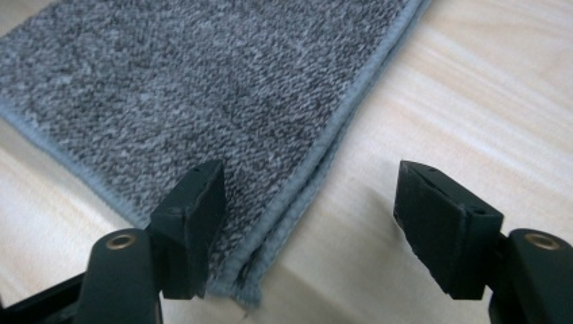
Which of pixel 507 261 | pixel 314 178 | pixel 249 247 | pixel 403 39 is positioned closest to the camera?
pixel 507 261

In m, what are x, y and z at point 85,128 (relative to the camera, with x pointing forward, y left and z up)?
(0.116, 0.080, 0.013)

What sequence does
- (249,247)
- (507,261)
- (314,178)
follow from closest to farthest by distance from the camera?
(507,261), (249,247), (314,178)

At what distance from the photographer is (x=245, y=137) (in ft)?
0.371

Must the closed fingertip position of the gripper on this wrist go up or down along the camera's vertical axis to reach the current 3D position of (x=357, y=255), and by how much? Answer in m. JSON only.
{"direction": "down", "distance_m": 0.027}

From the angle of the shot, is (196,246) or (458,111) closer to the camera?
(196,246)

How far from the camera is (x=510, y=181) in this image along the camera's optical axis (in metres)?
0.115

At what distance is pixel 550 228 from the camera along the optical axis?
0.355ft

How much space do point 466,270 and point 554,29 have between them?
0.488 ft

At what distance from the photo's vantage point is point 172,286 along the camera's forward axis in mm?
67

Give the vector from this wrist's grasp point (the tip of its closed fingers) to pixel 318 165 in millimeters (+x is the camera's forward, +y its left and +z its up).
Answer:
(2, -4, 5)

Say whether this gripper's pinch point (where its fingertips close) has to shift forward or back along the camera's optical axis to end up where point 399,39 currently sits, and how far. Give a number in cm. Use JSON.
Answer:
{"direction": "forward", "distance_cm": 2.4}

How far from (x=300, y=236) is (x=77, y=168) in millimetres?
89

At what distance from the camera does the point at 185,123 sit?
10.4cm

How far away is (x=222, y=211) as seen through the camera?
8.8cm

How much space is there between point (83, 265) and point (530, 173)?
0.567 feet

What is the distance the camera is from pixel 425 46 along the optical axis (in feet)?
0.455

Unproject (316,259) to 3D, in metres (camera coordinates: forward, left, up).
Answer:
(0.104, -0.011, -0.035)

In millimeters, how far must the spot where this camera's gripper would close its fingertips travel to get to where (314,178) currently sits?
2

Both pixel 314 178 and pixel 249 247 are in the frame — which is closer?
pixel 249 247

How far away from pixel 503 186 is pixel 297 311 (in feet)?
0.302

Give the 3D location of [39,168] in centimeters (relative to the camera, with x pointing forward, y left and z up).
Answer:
(11.7, 9.9, -0.3)

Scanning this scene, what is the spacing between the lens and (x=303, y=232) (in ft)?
0.353

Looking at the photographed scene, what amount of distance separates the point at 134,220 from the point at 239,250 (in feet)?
0.113

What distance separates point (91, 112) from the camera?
108mm

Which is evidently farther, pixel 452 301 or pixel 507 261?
pixel 452 301

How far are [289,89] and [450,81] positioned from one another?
0.075 m
